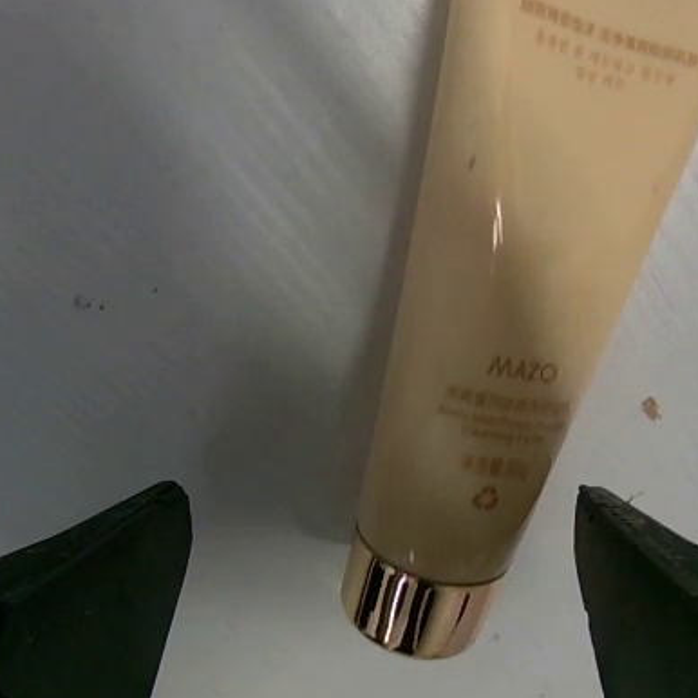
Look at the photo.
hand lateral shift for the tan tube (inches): 1.3 right
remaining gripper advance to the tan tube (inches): 1.1
